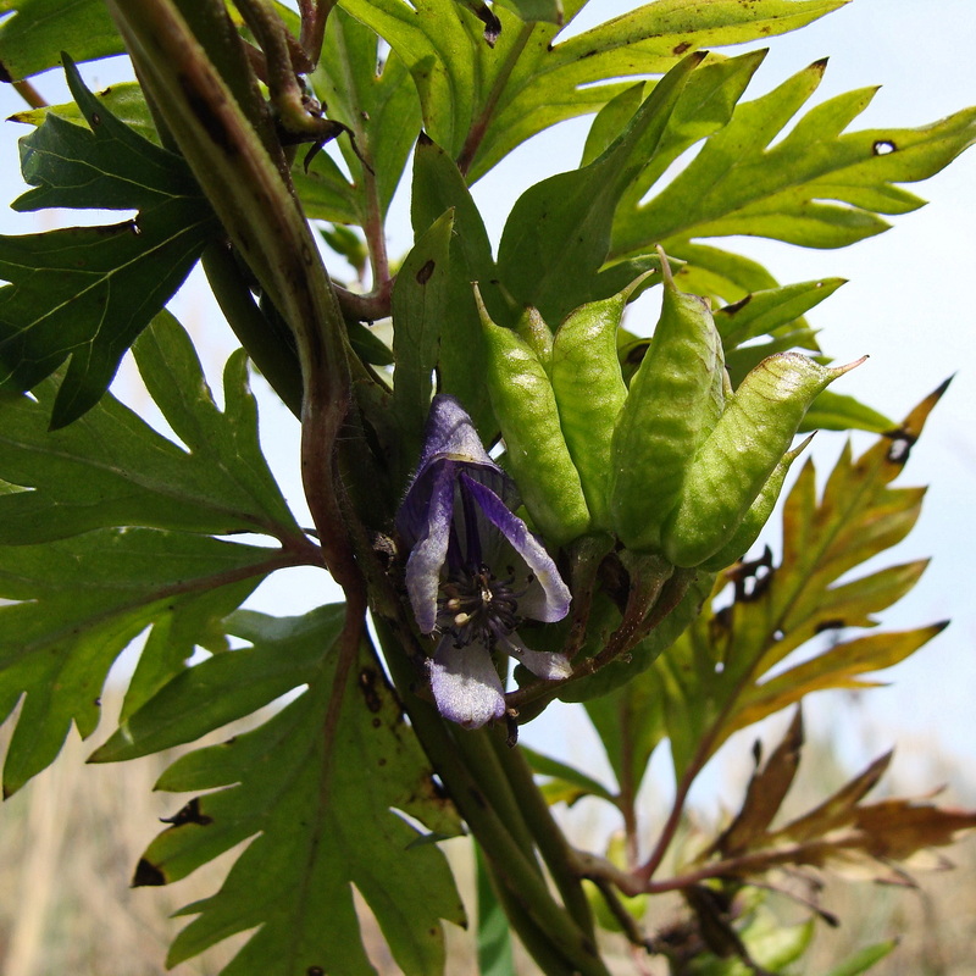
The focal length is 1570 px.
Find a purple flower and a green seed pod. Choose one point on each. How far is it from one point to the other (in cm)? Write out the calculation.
Purple flower: at (475, 570), depth ≈ 10.7 cm
Green seed pod: at (664, 417), depth ≈ 9.7 cm
Difference across the image ≈ 1.5 cm
Depth difference = 10.7 - 9.7 = 1.0 cm
Distance = sqrt(difference across the image^2 + depth difference^2) = sqrt(1.5^2 + 1.0^2) = 1.8 cm
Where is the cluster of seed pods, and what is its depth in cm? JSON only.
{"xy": [648, 431], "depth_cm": 9.8}
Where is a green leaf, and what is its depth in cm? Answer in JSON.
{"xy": [581, 214], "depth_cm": 10.8}
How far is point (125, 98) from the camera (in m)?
0.12
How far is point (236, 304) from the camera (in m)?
0.10
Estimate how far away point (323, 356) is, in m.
0.10
